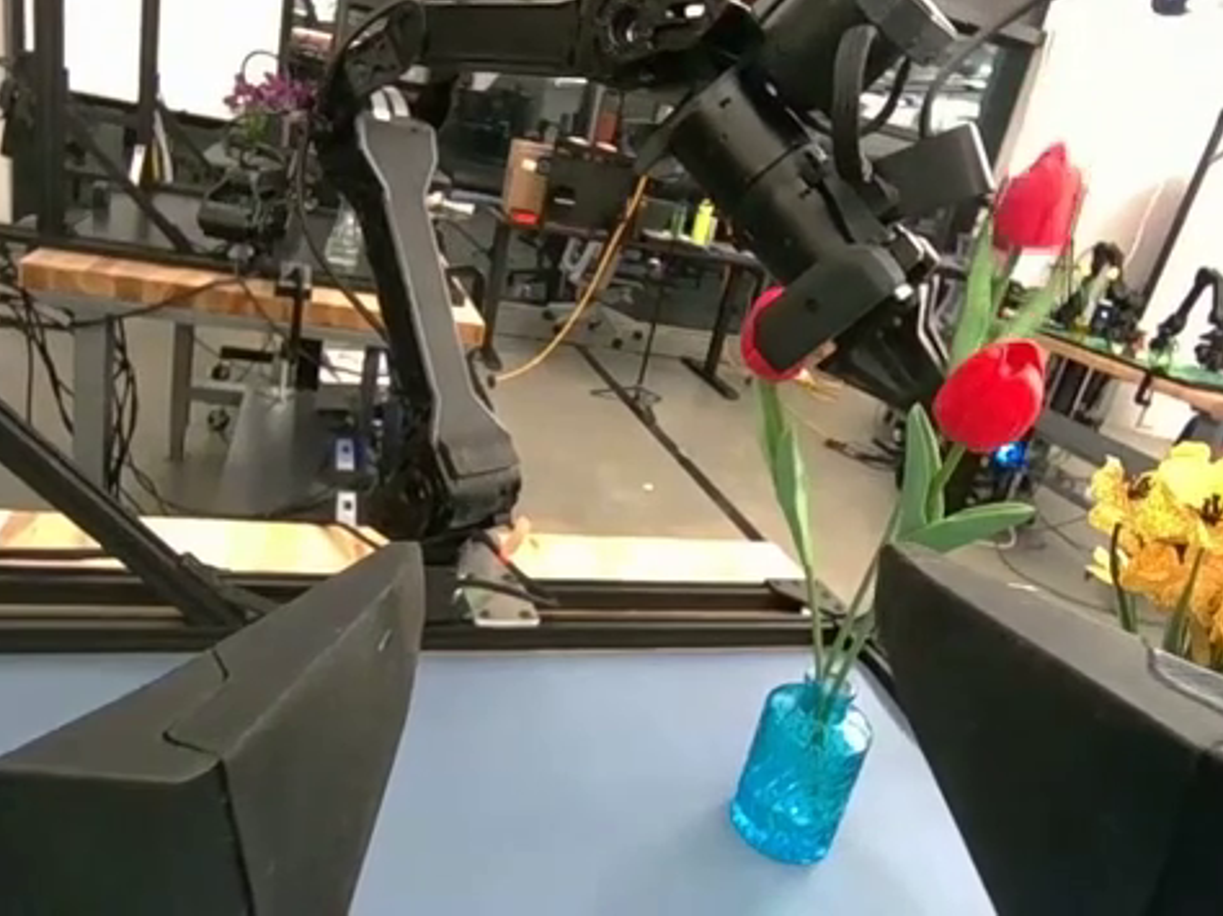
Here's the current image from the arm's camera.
Input: Measured side to side, is the red tulip-like bud at 989,401 larger than 80 mm? (yes/no)
Output: No
Input: Camera distance of the red tulip-like bud at 989,401?
Output: 318 mm
